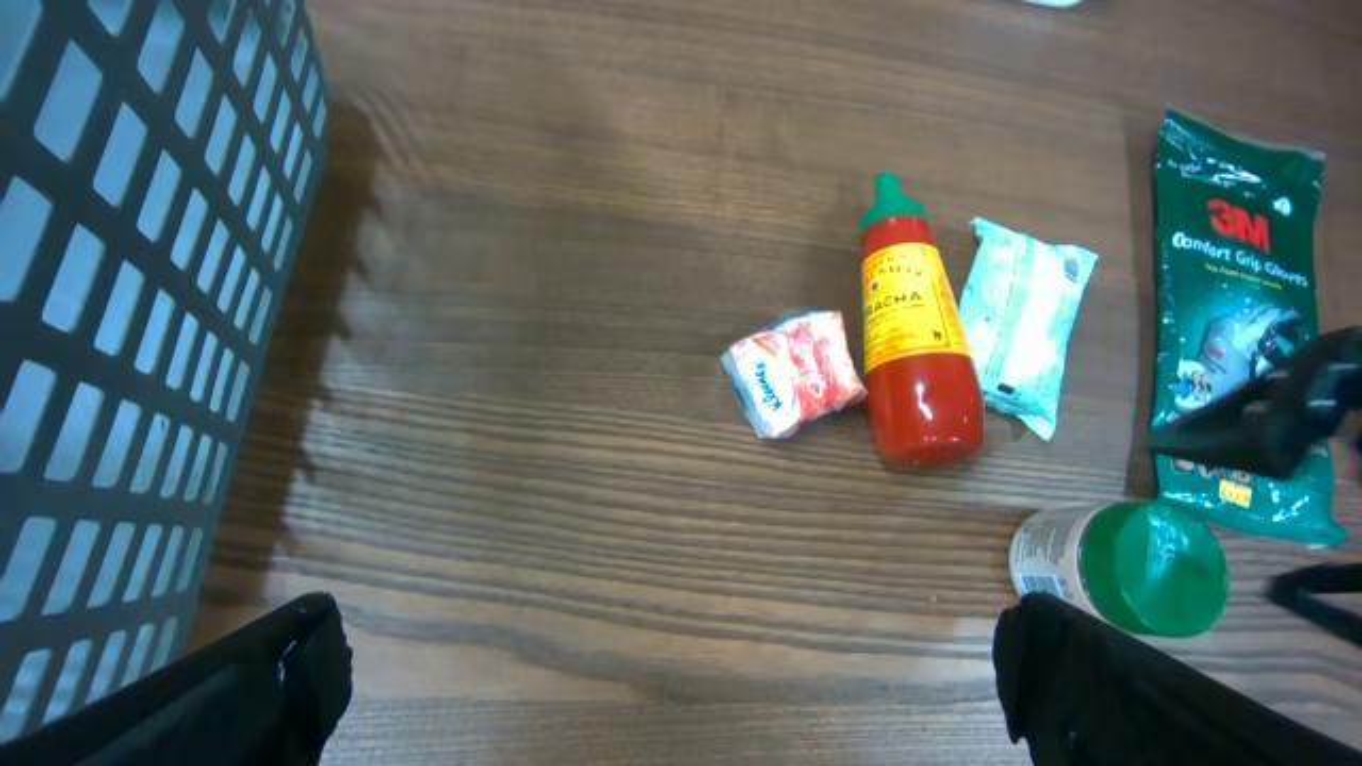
Question: Numbering the items starting from the image's left edge, which gets number 1, the green pack or the package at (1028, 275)?
Answer: The package.

Question: With the camera turning rightward, would whatever is at the centre of the current view leave the shot later or earlier than the green pack?
Answer: Earlier.

Question: Sweeping your gaze up the frame from its lower edge, which would you notice first, the green pack or the bottle at (920, 369)?
Answer: The bottle.

Question: Does moving the package to the image centre require increasing its x-coordinate?
Answer: No.

